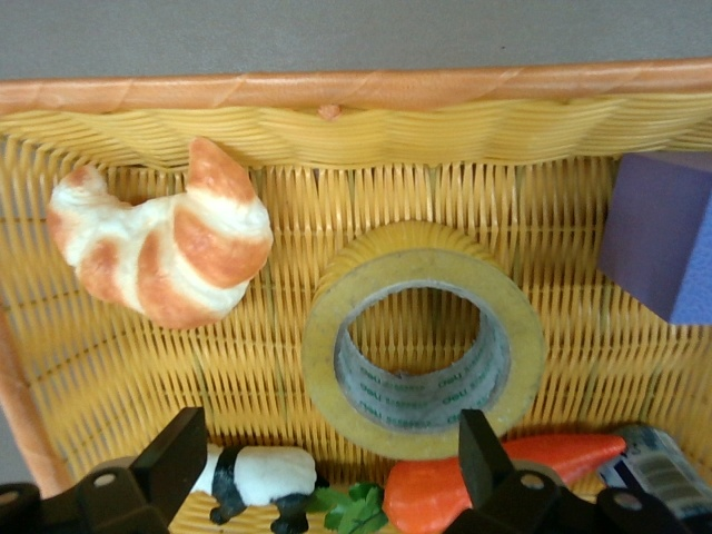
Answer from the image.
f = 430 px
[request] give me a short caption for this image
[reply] Assorted items in a yellow woven basket
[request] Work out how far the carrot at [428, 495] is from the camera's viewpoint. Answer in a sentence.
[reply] The picture puts the carrot at [428, 495] at a depth of 247 mm.
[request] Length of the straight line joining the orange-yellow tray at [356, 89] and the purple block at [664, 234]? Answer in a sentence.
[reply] The real-world distance between the orange-yellow tray at [356, 89] and the purple block at [664, 234] is approximately 136 mm.
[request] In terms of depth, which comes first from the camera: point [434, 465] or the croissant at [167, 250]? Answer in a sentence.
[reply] Looking at point [434, 465] and the croissant at [167, 250], the camera sits closer to the croissant at [167, 250].
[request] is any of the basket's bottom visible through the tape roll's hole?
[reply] Yes, it is
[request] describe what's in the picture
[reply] A yellow woven basket seen from above holds a croissant, a roll of tape, a purple block, a toy panda, a carrot and a small labelled item, with black gripper fingers at the bottom edge.
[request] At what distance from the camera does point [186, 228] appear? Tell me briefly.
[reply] Measured from the camera, point [186, 228] is 183 mm away.
